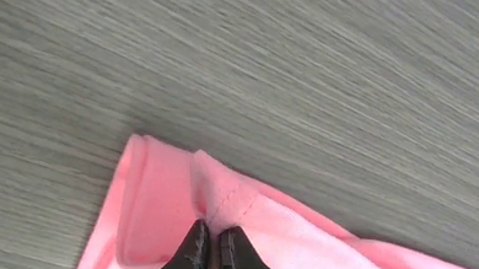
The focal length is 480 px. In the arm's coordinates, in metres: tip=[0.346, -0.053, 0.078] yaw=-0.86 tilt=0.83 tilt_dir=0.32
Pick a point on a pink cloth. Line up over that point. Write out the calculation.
Pink cloth: at (166, 187)
Spot straight below the gripper: (168, 205)
Error right in the image ≈ -0.001 m
Error up in the image ≈ 0.007 m
Image right, in the arm's axes = (cos(yaw), sin(yaw)) = (cos(-0.86), sin(-0.86)) = (0.652, -0.758)
Image up, in the arm's axes = (-sin(yaw), cos(yaw)) = (0.758, 0.652)
Move = error right × image right + error up × image up = -0.001 × (0.652, -0.758) + 0.007 × (0.758, 0.652) = (0.005, 0.005) m
Goal = tip + move = (0.346, -0.053) + (0.005, 0.005) = (0.351, -0.048) m
Length of the move = √(0.005² + 0.005²) = 0.007 m
Already lined up (within 0.02 m)? 0.007 < 0.02, so yes
